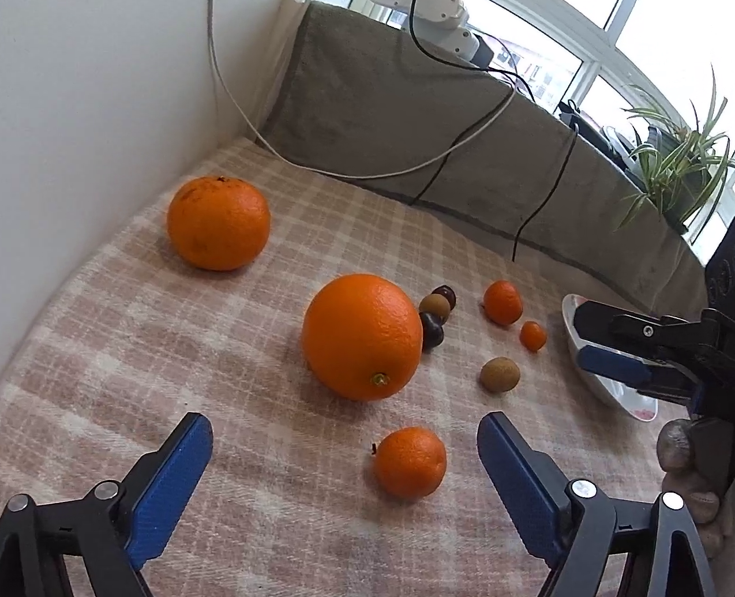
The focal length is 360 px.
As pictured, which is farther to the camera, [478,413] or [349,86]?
[349,86]

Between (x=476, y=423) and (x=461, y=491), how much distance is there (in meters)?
0.053

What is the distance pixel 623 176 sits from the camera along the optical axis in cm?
37.3

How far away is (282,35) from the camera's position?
1.039 feet

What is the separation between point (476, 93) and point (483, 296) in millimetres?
232

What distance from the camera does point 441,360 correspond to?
258 mm

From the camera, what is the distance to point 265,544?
120mm

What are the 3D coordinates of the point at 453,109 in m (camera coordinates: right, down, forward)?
(0.101, -0.218, 0.361)

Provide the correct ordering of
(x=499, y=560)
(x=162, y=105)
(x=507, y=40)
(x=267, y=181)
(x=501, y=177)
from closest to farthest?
(x=499, y=560), (x=162, y=105), (x=267, y=181), (x=501, y=177), (x=507, y=40)

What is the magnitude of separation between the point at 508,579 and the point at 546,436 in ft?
0.403

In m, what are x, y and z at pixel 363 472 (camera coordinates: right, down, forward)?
(-0.001, 0.089, 0.166)

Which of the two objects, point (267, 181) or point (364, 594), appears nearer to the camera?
point (364, 594)

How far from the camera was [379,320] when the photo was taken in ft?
0.545

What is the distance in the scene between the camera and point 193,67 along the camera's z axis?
21.3 cm

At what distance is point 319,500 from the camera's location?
0.478 feet

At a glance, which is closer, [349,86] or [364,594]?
[364,594]

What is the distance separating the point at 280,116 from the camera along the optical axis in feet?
1.255

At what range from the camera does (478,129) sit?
0.372 m

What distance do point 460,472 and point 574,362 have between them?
0.693 feet

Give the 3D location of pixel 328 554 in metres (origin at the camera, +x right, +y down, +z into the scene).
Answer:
(-0.016, 0.114, 0.127)

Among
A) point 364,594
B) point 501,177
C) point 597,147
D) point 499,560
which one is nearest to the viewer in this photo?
point 364,594

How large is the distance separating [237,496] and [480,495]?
5.42 inches

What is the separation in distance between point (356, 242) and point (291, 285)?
0.309 feet
